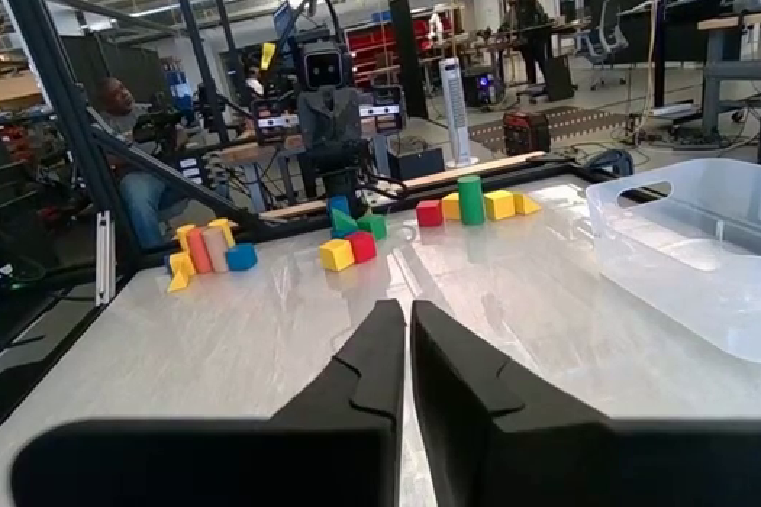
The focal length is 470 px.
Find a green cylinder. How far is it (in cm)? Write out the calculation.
Location: (468, 183)
Endpoints: (468, 175), (474, 223)
Size in the image = √((474 − 468)² + (223 − 175)²) = 48 px
Real size ≈ 6.5 cm
Distance from the camera = focal length × real size ÷ size in the image = 470 × 6.5 ÷ 48 = 63.6 cm
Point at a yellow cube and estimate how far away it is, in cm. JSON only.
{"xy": [497, 200], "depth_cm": 63.9}
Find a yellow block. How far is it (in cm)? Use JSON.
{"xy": [337, 258], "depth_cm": 58.8}
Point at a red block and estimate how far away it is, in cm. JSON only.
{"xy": [360, 238], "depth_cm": 60.5}
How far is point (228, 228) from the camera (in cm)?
71.3
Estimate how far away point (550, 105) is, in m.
4.58
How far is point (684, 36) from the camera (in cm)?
350.6
